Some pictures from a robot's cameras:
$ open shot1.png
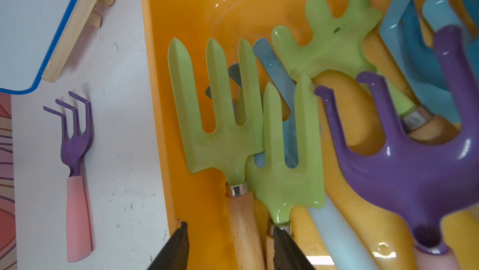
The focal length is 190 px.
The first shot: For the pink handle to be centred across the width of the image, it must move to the right.
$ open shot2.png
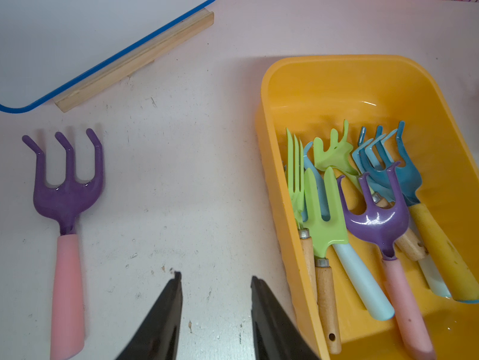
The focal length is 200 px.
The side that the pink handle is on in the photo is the left.
